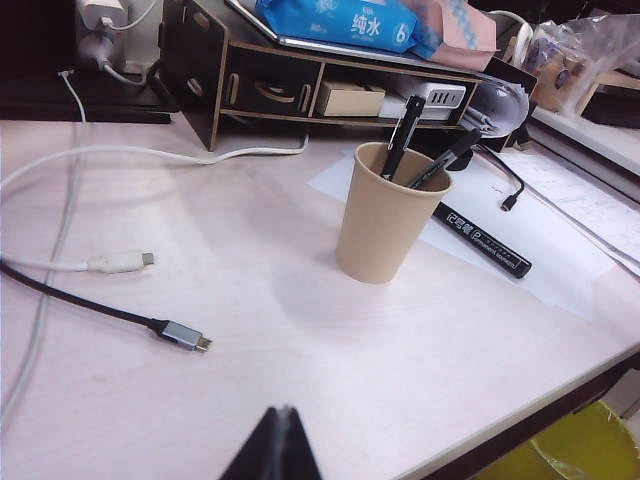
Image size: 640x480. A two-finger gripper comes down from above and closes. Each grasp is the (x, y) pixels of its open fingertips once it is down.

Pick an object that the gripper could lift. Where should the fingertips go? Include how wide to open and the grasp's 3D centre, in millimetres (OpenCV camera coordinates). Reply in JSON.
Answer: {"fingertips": [[114, 251], [121, 284]], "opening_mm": 33, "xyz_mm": [-137, 17, 296]}

